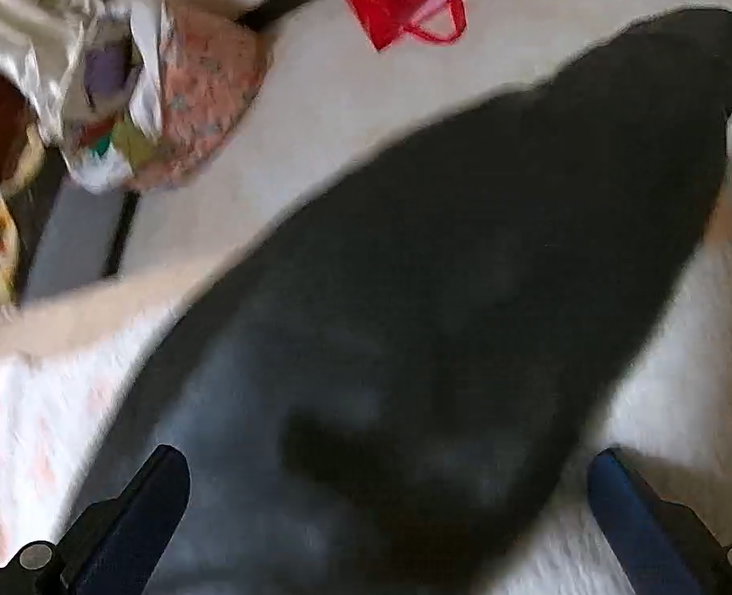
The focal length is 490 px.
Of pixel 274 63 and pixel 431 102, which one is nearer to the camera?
pixel 431 102

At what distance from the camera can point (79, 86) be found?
1.09m

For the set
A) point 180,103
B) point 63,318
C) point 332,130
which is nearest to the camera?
point 63,318

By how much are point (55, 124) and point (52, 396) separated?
128.0cm

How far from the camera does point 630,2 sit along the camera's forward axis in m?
0.56

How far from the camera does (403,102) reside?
0.81m

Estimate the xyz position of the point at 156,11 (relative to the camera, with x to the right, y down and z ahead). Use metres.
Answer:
(-0.510, -0.690, 0.960)

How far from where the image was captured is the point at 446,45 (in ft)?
2.58

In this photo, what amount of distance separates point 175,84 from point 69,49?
0.51 m

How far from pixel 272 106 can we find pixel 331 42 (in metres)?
0.21

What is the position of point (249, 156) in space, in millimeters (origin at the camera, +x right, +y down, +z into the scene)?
(-271, -327, 1085)

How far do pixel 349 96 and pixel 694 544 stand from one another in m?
0.97

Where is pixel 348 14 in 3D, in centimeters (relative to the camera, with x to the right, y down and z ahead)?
(-4.9, -68.7, 104.8)

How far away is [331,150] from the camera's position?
893 mm

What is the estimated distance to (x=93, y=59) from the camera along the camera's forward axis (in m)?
1.02

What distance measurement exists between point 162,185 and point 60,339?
1088 millimetres

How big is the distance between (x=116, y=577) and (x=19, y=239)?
142.8 centimetres

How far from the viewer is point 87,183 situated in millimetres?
1194

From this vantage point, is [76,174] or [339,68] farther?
[76,174]

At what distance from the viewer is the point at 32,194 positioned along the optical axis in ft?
3.82

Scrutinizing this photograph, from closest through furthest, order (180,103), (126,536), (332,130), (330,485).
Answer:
(126,536), (330,485), (332,130), (180,103)

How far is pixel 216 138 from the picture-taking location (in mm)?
1197

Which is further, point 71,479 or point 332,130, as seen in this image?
point 332,130
